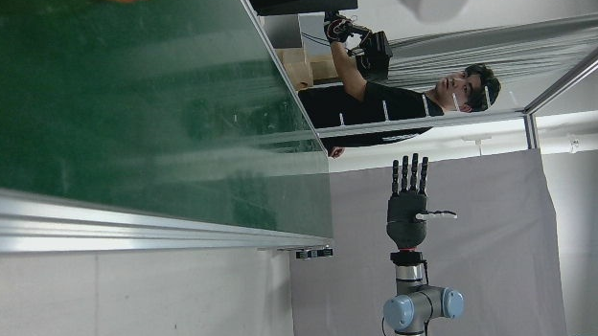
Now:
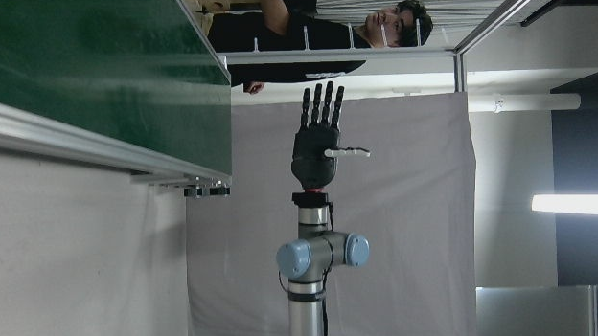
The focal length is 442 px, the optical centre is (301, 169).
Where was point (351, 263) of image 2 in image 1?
[448, 315]
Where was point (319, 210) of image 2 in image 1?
[414, 267]
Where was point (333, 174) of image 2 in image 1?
[424, 235]
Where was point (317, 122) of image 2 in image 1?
[406, 189]
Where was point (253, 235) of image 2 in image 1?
[350, 290]
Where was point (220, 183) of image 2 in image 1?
[326, 246]
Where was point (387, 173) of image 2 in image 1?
[470, 228]
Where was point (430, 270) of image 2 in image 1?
[521, 319]
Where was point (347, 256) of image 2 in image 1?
[444, 308]
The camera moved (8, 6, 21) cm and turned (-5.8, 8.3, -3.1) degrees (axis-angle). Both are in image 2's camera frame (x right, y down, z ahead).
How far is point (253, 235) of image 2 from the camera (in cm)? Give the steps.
Match in image 1: (350, 290)
Lens distortion: small
Corrected for the turn = (350, 290) rotated by (5.8, -8.3, 3.1) degrees = (280, 243)
Disparity in x = 280 - 253 = 27 px
Pixels from centre = 280 - 301 = -21 px
Depth = (focal length * move right - pixels from centre * move ahead) / disparity = (442 * 8 - (-21) * 21) / 27 = (3536 - (-441)) / 27 = 3977 / 27 = 147.3 cm
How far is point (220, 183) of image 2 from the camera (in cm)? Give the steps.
Match in image 1: (326, 246)
Lens distortion: small
Corrected for the turn = (326, 246) rotated by (5.8, -8.3, 3.1) degrees = (259, 200)
Disparity in x = 259 - 220 = 39 px
Pixels from centre = 259 - 301 = -42 px
Depth = (focal length * move right - pixels from centre * move ahead) / disparity = (442 * 8 - (-42) * 21) / 39 = (3536 - (-882)) / 39 = 4418 / 39 = 113.3 cm
